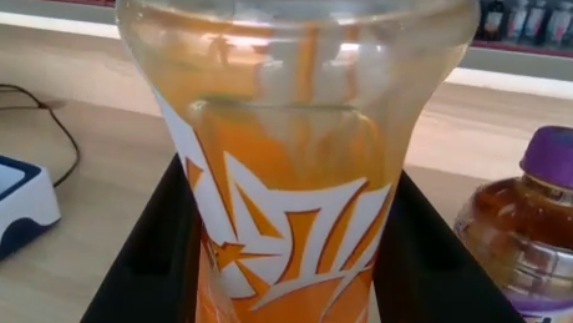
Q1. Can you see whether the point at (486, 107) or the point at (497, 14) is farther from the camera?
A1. The point at (497, 14) sits farther back.

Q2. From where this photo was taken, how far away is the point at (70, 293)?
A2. Its depth is about 35.5 centimetres.

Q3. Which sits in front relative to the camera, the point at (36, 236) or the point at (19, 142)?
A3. That would be the point at (36, 236).

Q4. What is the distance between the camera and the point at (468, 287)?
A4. Its depth is about 7.8 centimetres.

